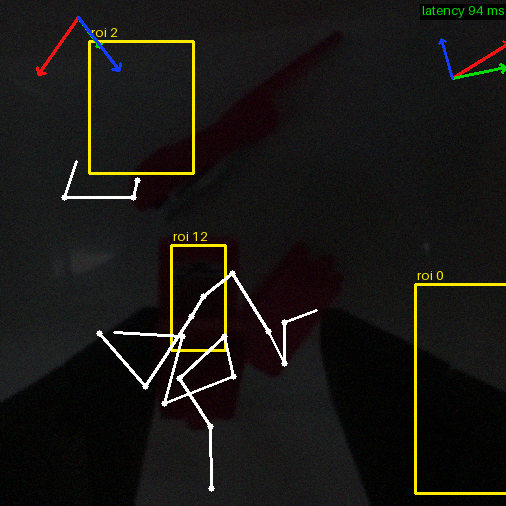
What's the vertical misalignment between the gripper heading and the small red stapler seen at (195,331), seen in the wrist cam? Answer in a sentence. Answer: Offset is 0.008 meters up.
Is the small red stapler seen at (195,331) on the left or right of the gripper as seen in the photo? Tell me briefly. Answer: Should be left.
